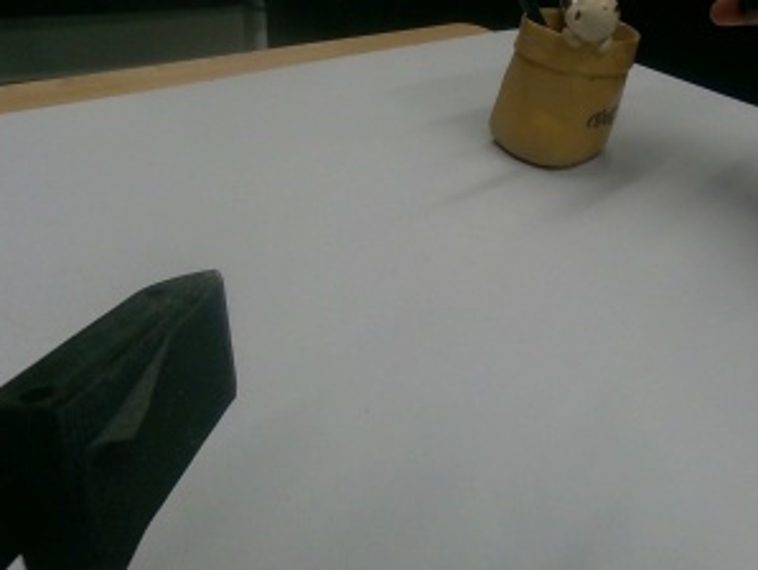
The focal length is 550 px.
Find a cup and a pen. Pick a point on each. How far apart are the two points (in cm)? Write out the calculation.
Cup: at (563, 82), depth ≈ 31.4 cm
Pen: at (537, 16), depth ≈ 31.4 cm
Difference across the image ≈ 4.1 cm
Depth difference = 31.4 − 31.4 = 0.0 cm
Straight-line distance = √(difference across the image² + depth difference²) = √(4.1² + 0.0²) = 4.1 cm
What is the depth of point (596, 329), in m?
0.23
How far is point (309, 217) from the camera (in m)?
0.27
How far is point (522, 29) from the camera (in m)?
0.32
